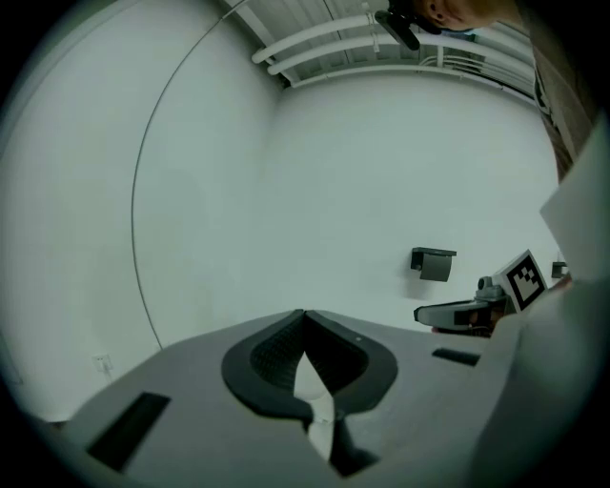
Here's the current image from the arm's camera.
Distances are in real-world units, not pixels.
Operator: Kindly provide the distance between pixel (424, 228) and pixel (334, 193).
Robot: about 528 mm
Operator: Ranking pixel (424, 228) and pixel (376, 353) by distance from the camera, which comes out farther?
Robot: pixel (424, 228)
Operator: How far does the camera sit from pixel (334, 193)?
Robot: about 815 mm
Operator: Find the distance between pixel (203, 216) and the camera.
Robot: about 698 mm
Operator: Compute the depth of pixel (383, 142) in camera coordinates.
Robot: about 718 mm
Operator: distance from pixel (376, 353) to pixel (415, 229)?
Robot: about 784 mm
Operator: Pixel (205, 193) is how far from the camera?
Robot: about 694 mm
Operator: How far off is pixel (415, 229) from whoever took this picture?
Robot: about 624 mm
